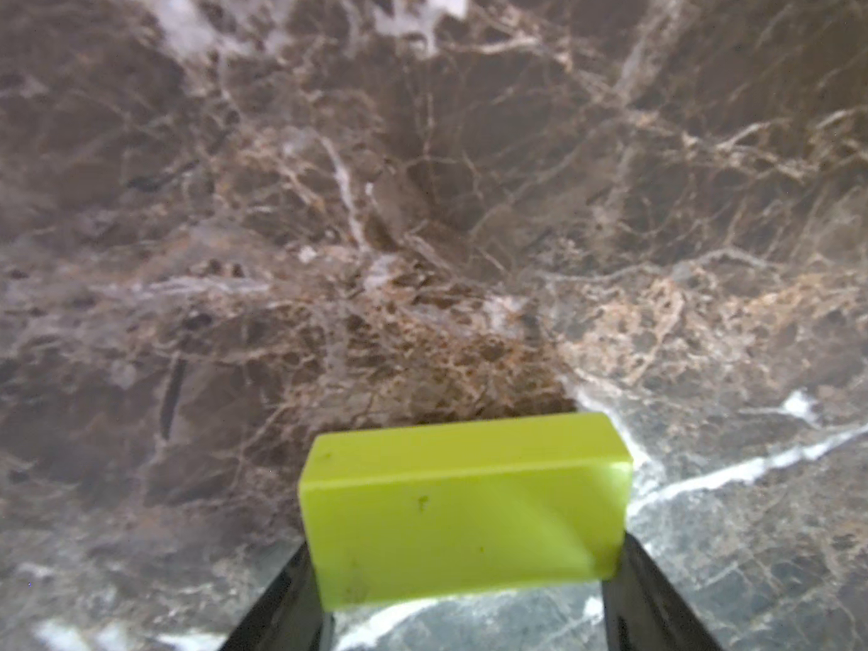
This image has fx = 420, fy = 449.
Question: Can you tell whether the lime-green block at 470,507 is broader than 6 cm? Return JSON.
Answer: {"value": false}

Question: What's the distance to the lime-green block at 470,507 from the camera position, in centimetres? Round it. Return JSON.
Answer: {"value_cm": 8}

